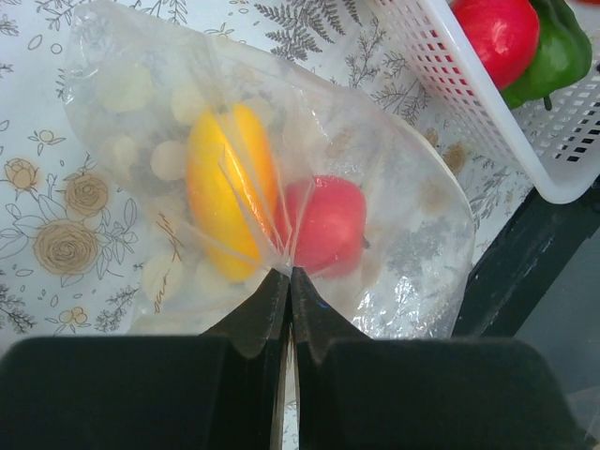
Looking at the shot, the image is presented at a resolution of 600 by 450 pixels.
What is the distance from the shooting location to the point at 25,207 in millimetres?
242

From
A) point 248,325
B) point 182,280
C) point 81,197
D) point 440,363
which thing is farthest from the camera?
point 182,280

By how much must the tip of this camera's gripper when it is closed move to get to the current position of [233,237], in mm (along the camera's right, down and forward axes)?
(-36, -12, 85)

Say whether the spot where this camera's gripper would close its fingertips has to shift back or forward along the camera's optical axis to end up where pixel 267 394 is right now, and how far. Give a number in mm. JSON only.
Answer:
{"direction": "back", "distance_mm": 97}

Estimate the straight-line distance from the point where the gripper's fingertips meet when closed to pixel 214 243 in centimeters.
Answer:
10.7

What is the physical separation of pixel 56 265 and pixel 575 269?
59.9 centimetres

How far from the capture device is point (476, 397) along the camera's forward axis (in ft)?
0.099

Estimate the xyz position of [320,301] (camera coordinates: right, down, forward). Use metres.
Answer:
(0.008, 0.020, 0.102)

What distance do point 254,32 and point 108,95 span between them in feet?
0.377

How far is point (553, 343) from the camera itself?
51.0 cm

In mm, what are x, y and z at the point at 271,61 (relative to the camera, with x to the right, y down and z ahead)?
(-16, -128, 281)

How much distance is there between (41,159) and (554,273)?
0.570 m

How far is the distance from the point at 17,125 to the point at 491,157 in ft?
1.217

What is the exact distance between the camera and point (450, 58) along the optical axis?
10.11 inches

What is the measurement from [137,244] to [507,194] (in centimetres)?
38.7

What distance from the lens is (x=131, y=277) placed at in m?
0.277

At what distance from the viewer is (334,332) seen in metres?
0.081

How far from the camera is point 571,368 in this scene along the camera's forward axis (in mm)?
542

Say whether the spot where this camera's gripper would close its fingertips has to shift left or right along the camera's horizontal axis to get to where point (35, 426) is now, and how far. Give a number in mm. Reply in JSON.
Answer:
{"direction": "left", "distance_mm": 19}

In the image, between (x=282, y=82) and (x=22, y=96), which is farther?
(x=282, y=82)

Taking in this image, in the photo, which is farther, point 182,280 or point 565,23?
point 565,23

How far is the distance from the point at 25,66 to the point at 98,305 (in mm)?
166

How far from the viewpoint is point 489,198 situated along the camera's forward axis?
1.317 feet

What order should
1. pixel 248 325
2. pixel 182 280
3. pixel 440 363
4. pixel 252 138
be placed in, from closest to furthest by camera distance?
pixel 440 363
pixel 248 325
pixel 252 138
pixel 182 280

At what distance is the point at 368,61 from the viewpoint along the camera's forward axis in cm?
31.3

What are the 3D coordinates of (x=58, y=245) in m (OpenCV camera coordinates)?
(-0.163, 0.012, 0.254)
